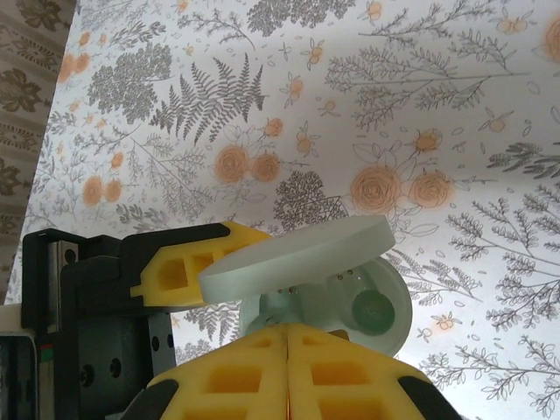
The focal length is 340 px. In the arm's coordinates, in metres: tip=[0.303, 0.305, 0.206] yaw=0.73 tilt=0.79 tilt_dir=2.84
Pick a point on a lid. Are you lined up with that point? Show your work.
Lid: pixel (313, 253)
Where the gripper would land if lowered straight down: (317, 329)
Gap right in the image ≈ 0.013 m
Gap up in the image ≈ 0.022 m
Image right, in the arm's axes = (cos(yaw), sin(yaw)) = (cos(0.73), sin(0.73)) = (0.745, 0.667)
Image up, in the arm's axes = (-sin(yaw), cos(yaw)) = (-0.667, 0.745)
Move = gap right × image right + gap up × image up = 0.013 × (0.745, 0.667) + 0.022 × (-0.667, 0.745) = (-0.005, 0.025) m
Goal = tip + move = (0.303, 0.305) + (-0.005, 0.025) = (0.298, 0.330) m
Distance to move = √((-0.005)² + 0.025²) = 0.025 m
Lined up (within 0.02 m)? 0.025 ≥ 0.02, so no
